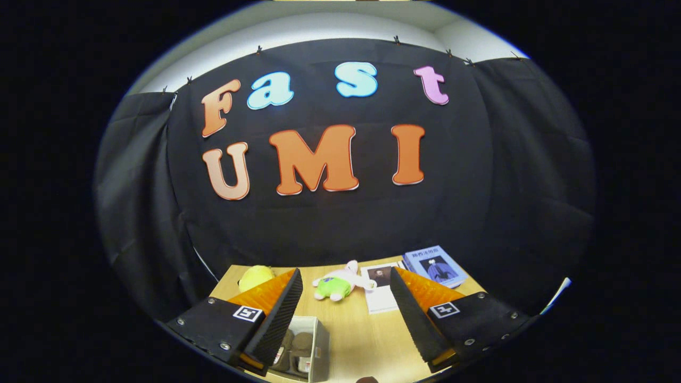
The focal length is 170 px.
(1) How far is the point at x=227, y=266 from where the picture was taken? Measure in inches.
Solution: 34.0in
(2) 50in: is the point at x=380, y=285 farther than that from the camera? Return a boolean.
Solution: false
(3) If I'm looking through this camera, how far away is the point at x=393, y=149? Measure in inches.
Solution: 27.3in
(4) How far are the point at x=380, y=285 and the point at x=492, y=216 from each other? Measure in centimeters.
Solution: 79.4cm
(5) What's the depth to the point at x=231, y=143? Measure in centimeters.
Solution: 66.3cm
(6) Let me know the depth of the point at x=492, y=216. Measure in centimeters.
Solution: 74.2cm
